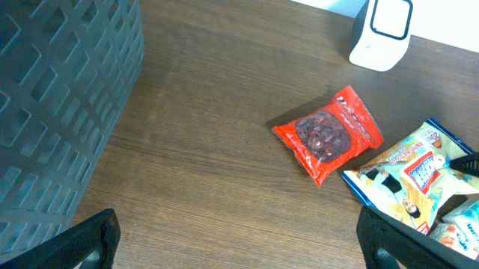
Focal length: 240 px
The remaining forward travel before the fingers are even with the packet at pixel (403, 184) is 0.225 metres.
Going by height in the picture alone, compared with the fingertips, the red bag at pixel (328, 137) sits higher.
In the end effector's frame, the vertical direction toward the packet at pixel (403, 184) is down.
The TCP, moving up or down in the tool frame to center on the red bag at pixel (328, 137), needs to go 0.098 metres down.
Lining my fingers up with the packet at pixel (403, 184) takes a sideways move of 0.247 metres to the right.
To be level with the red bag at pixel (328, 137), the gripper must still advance 0.271 metres.
